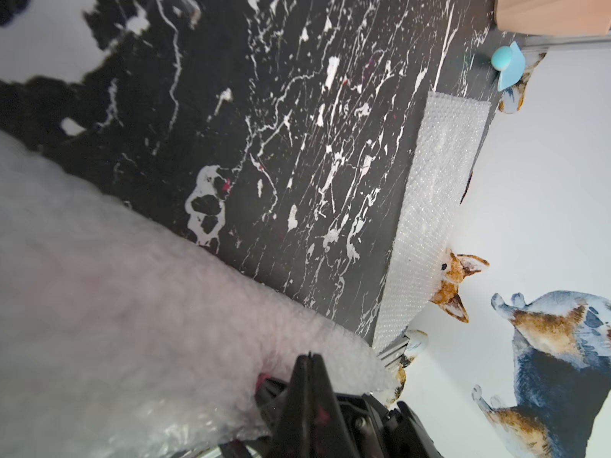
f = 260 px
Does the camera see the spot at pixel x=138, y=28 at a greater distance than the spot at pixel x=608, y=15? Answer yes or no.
No.
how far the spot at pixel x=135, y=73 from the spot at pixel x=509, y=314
Close to 28.3 inches.
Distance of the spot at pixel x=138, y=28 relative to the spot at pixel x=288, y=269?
My estimate is 6.4 inches.
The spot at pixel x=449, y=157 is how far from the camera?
About 16.0 inches.
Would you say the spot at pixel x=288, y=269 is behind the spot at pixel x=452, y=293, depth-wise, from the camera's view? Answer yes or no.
No.
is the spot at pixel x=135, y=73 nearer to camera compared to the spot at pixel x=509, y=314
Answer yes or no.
Yes.
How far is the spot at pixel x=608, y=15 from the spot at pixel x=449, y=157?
It comes to 8.0 inches.
